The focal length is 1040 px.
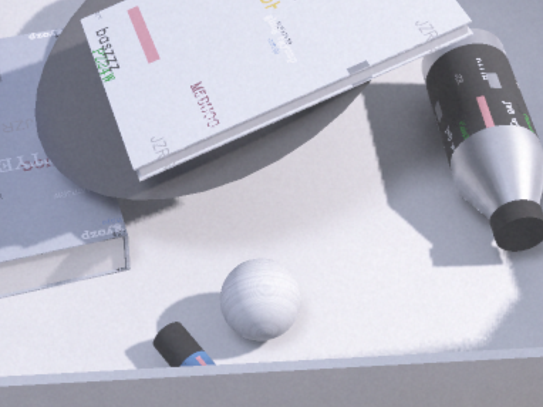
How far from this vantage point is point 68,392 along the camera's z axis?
0.404m

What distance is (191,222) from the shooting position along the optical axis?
0.607 meters

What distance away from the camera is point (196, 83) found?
1.750 feet

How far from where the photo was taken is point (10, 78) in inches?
25.00

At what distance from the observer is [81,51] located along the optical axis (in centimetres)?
64.3

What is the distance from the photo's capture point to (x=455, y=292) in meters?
0.585

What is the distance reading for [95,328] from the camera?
21.87 inches

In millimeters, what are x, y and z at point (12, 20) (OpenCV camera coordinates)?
(-181, -127, 719)

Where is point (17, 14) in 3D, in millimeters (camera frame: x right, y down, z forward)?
(-178, -132, 724)

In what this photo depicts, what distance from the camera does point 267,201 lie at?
62.2cm

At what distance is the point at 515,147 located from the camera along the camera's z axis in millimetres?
588
